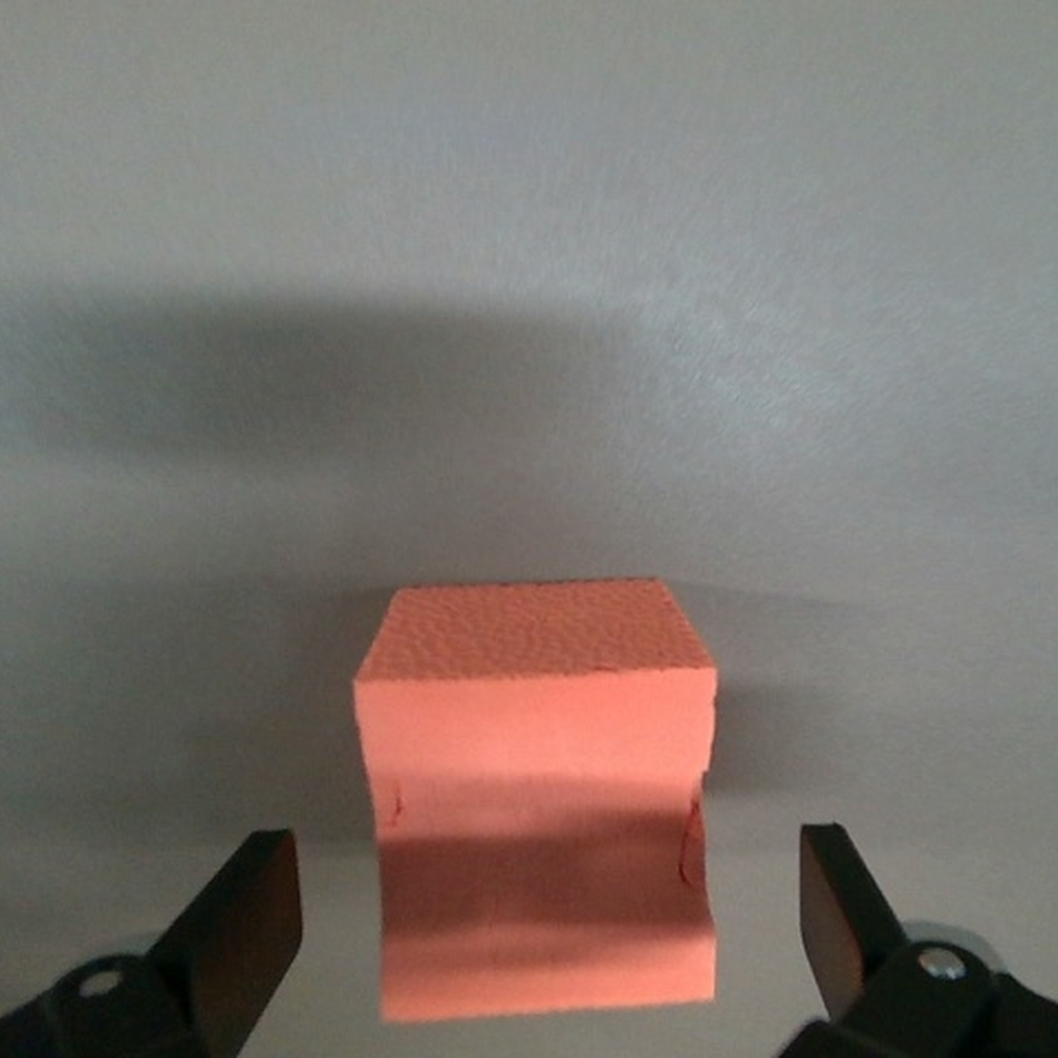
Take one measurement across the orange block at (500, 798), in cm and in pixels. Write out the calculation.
True size ≈ 5.4 cm
Edges: (374, 807), (700, 784)
Apparent size = √((700 - 374)² + (807 - 784)²) = 327 px
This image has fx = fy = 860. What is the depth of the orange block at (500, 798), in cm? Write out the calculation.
Depth = focal length · true size / apparent size = 860 · 5.4 / 327 = 14.2 cm
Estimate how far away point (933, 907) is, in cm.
22.1
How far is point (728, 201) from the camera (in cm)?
18.1
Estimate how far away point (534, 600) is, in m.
0.179
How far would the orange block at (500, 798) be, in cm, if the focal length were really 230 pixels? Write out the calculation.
Depth = focal length · true size / apparent size = 230 · 5.4 / 327 = 3.8 cm
